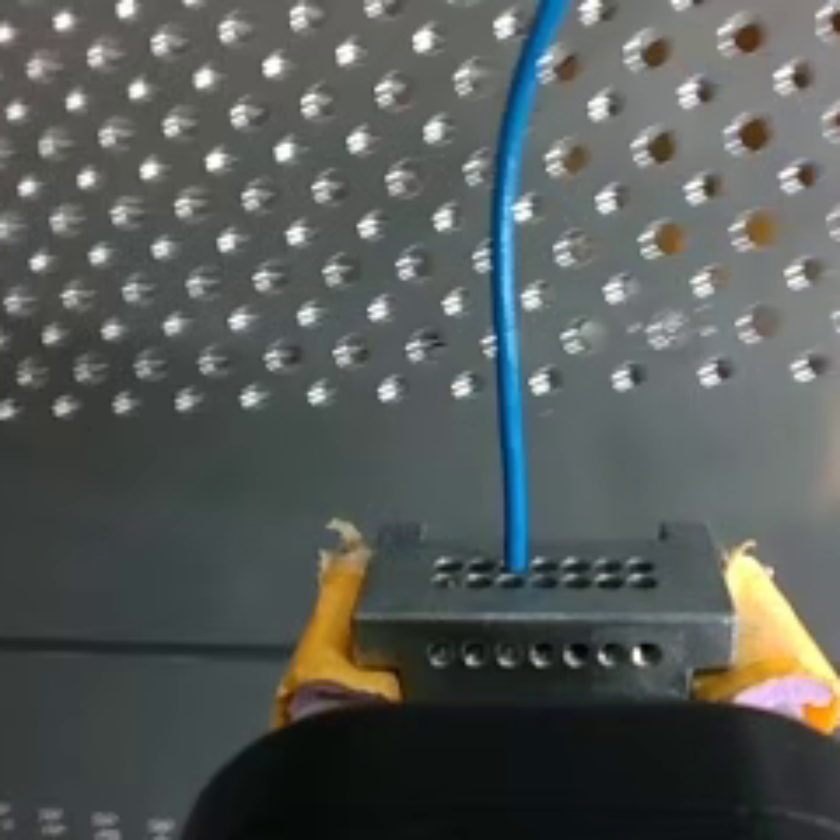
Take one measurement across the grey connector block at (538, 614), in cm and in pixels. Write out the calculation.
True size ≈ 3.8 cm
Endpoints: (358, 614), (733, 614)
Size in pixels = 733 - 358 = 375 px
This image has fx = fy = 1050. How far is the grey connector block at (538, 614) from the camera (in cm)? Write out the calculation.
Distance = focal length × true size / size in pixels = 1050 × 3.8 / 375 = 10.6 cm
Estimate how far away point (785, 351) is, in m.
0.227
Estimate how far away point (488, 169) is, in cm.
24.5
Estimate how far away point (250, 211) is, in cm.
26.4
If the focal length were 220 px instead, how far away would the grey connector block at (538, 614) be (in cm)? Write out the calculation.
Distance = focal length × true size / size in pixels = 220 × 3.8 / 375 = 2.2 cm
